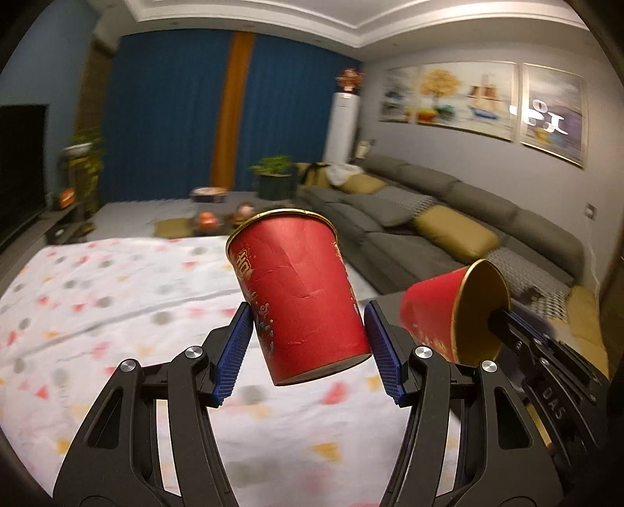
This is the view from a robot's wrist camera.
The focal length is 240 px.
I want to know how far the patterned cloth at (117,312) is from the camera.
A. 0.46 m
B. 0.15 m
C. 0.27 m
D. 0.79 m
C.
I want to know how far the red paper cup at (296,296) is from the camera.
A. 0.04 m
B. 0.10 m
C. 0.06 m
B.
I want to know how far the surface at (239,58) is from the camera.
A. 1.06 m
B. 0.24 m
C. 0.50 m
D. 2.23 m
D.
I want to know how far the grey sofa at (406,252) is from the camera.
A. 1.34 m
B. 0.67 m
A.
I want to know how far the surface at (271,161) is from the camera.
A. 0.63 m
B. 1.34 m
B.
